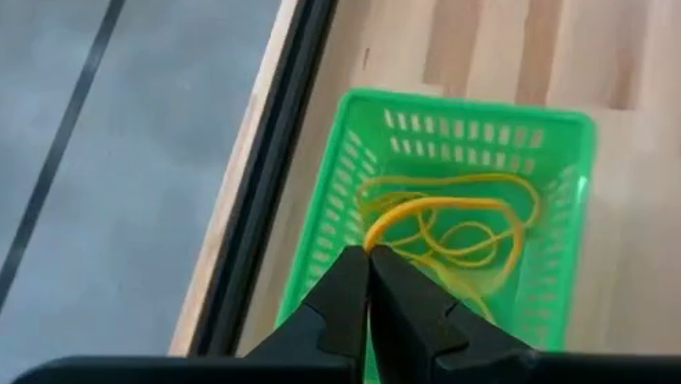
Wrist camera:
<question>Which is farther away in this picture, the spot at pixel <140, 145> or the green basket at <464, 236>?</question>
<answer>the spot at pixel <140, 145></answer>
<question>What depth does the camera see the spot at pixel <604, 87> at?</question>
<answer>24.0 cm</answer>
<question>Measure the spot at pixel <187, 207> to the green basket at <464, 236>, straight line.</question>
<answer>123.6 cm</answer>
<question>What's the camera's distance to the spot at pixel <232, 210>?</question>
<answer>26.9 cm</answer>
